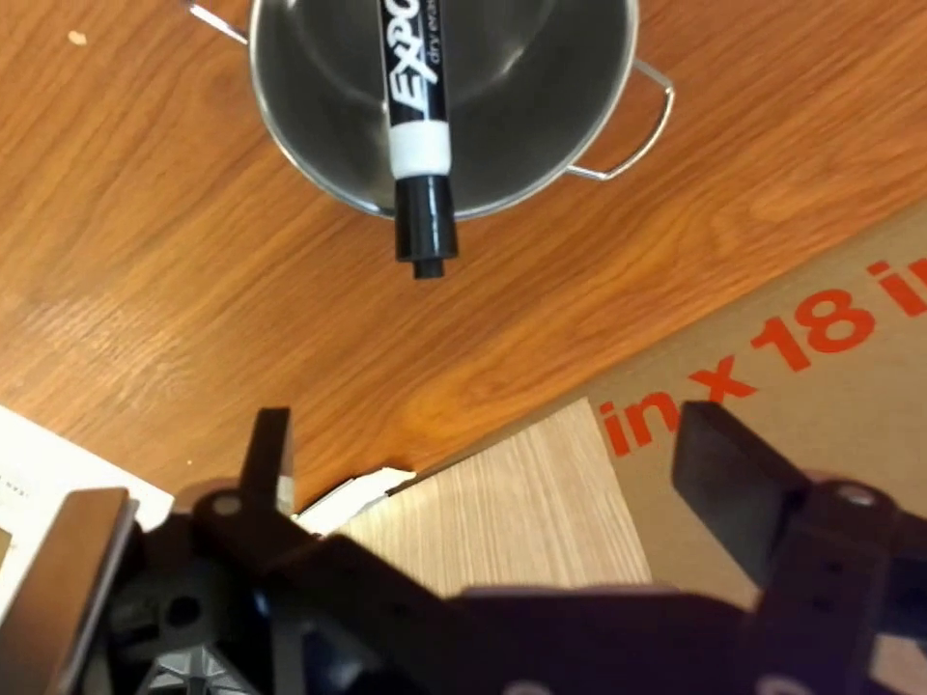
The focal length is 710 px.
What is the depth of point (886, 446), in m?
0.24
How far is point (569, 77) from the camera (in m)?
0.20
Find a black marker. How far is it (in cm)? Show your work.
Location: (426, 242)
Edges: (389, 140), (449, 136)
Span in pixels = √((449 - 389)² + (140 - 136)²) = 60 px
Real span ≈ 1.5 cm
Depth = focal length · real span / span in pixels = 710 · 1.5 / 60 = 17.8 cm
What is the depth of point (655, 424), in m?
0.31
